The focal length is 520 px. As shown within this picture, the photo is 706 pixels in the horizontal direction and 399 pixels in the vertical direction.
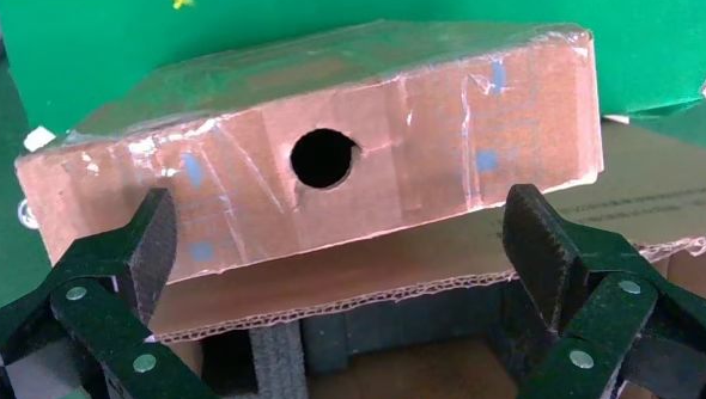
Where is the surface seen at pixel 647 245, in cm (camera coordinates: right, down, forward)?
(13.1, 2.0, 24.5)

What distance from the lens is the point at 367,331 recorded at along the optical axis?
0.54 meters

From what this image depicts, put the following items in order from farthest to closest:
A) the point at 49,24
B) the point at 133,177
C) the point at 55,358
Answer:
the point at 49,24, the point at 133,177, the point at 55,358

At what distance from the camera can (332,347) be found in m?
0.52

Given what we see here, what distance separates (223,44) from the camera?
14.19 inches

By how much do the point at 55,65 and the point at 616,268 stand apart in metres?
0.37

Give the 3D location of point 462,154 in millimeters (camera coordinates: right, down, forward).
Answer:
(32, -14, 160)

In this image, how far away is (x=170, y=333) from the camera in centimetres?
21.4

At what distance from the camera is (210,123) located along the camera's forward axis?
0.14 metres

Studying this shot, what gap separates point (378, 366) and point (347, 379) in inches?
1.38

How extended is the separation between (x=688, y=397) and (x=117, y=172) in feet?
0.46

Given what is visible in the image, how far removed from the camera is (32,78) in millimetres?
349

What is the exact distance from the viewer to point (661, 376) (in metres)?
0.10

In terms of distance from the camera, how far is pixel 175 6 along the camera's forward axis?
346mm

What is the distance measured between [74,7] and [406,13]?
23.2cm

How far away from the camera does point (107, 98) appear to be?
0.36 meters

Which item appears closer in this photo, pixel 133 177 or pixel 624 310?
pixel 624 310

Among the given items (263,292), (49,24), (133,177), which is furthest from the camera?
(49,24)

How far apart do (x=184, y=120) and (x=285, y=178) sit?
0.109ft

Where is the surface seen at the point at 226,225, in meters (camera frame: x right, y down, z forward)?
(-0.038, 0.008, 0.153)

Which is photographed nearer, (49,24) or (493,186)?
(493,186)

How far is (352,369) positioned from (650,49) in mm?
386

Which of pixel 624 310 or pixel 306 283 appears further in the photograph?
pixel 306 283
